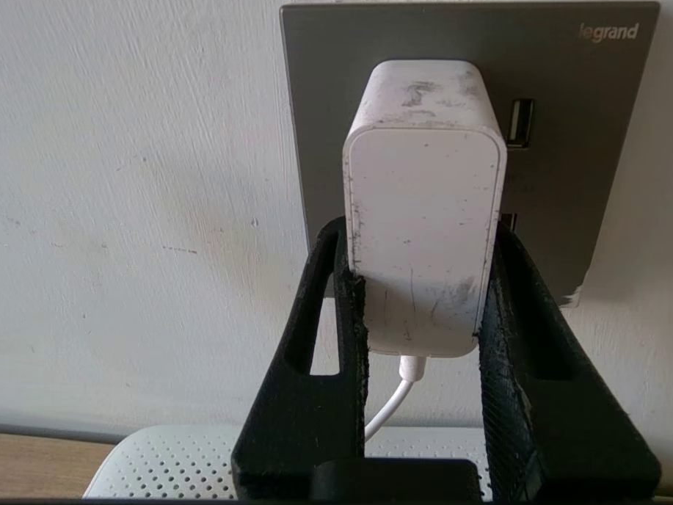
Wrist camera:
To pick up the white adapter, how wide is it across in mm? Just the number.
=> 31
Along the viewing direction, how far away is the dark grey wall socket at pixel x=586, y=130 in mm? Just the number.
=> 129
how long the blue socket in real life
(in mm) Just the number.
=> No blue socket visible
